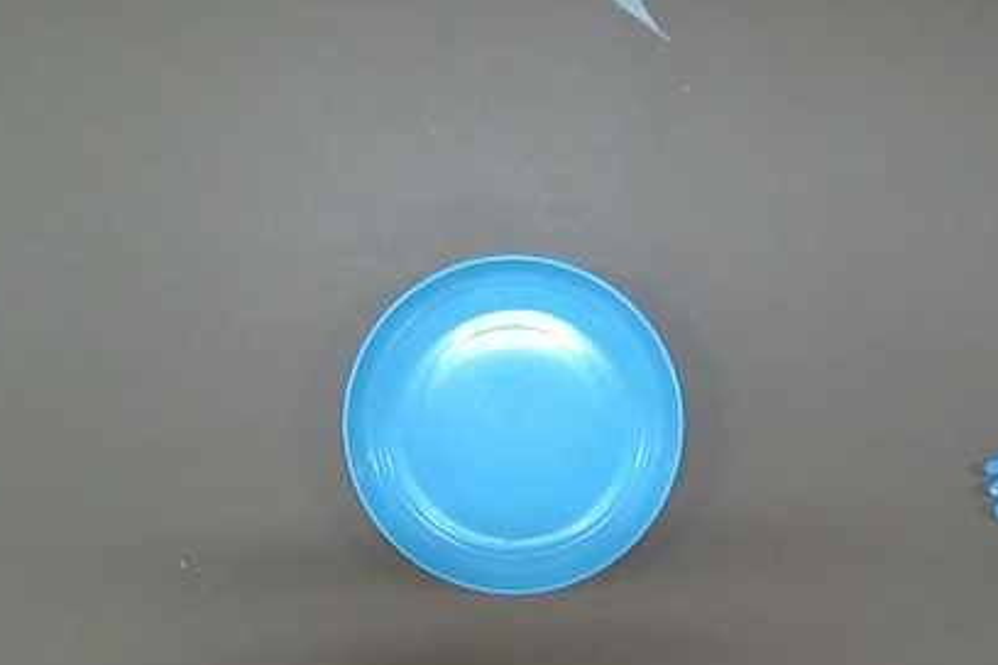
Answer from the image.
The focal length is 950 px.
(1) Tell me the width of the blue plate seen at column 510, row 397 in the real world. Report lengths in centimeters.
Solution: 19.7 centimetres.
